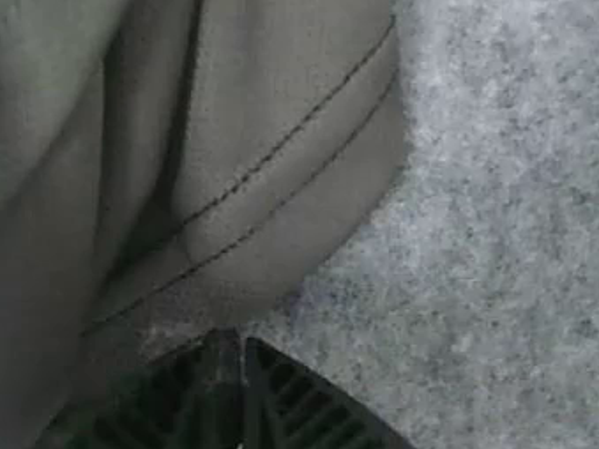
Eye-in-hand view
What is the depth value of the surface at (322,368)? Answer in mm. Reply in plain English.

Roughly 138 millimeters.

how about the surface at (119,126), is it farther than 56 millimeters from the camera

yes

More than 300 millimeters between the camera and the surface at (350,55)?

no

